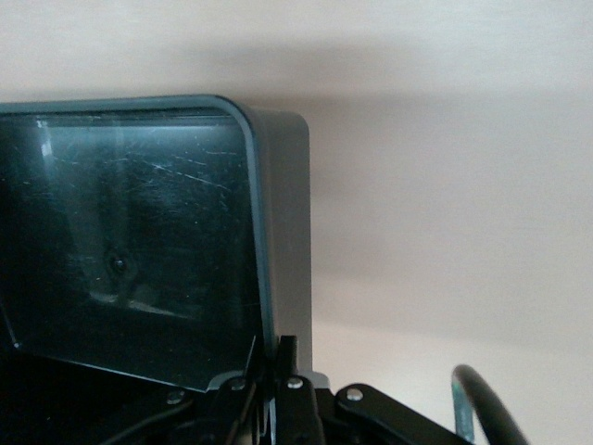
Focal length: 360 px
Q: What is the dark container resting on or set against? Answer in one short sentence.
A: The dark container is against a plain, pale surface.
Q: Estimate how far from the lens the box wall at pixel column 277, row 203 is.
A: 132 mm, roughly.
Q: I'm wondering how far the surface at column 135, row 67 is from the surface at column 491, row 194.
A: Looks like 377 mm.
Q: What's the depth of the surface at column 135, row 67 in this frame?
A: The camera is 368 mm from the surface at column 135, row 67.
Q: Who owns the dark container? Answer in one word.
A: Unknown
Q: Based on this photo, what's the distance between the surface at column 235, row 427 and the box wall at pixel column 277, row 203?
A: My estimate is 73 mm.
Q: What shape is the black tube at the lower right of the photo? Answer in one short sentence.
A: It is curved like a hook or an arch.
